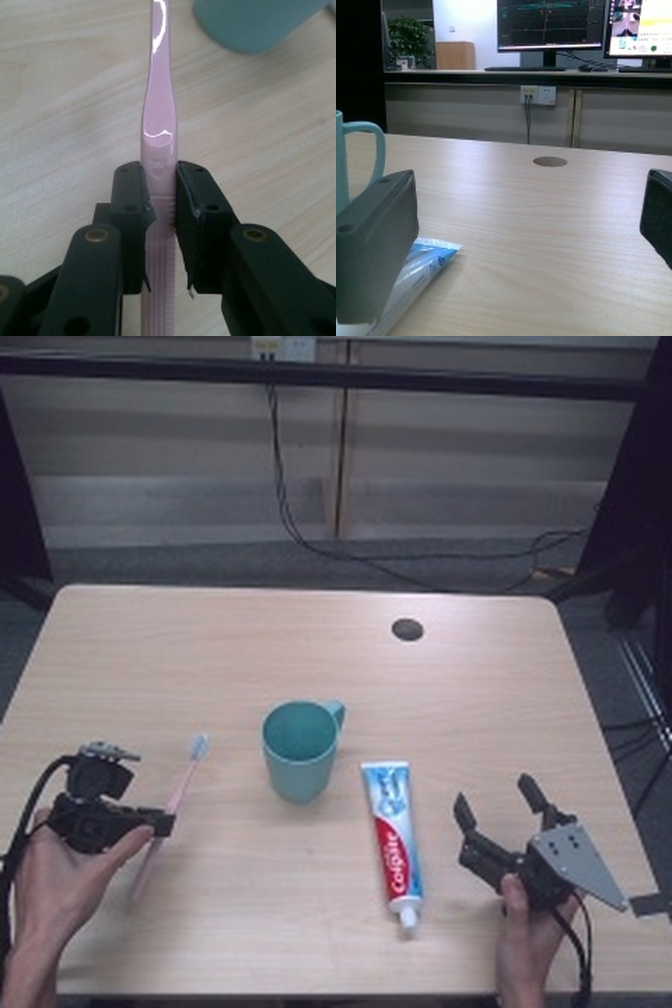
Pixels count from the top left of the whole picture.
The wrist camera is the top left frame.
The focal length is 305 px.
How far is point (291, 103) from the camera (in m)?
0.205
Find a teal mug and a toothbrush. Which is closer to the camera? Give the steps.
Teal mug: at (254, 21), depth ≈ 17.7 cm
Toothbrush: at (157, 104), depth ≈ 9.7 cm
Compare the depths: 9.7 < 17.7
Closer to the camera: toothbrush
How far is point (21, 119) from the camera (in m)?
0.156
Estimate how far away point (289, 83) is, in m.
0.210
